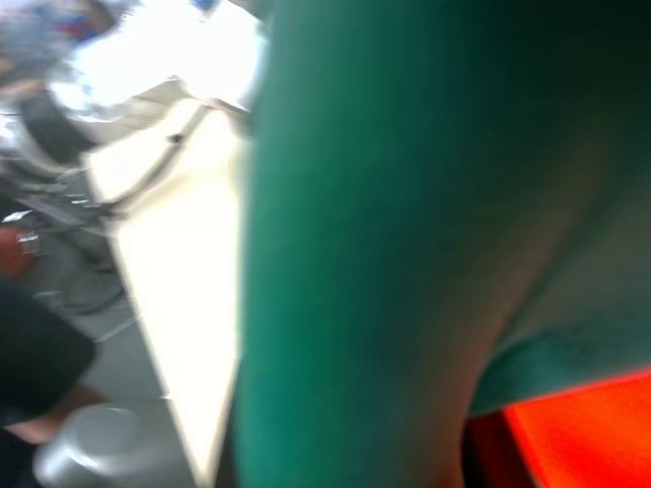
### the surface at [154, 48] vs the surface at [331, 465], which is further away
the surface at [154, 48]

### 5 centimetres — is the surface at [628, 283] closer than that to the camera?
no

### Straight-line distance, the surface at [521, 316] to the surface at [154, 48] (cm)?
29.1 centimetres

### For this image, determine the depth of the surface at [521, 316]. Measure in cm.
7.5 centimetres

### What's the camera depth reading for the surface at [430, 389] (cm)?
6.8 centimetres

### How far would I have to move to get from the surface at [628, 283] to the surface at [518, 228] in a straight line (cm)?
3.2 centimetres

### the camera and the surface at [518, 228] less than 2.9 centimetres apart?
no

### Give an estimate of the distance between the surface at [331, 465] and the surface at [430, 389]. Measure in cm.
2.1 centimetres

